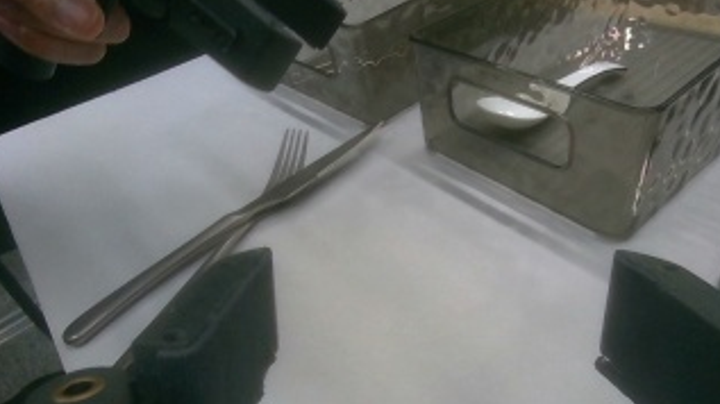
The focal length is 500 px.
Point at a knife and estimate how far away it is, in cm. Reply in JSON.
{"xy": [323, 169], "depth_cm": 32.1}
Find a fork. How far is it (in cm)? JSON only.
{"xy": [123, 298], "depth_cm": 26.9}
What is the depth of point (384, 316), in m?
0.24
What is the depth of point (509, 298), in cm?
23.7
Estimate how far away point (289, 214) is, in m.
0.31
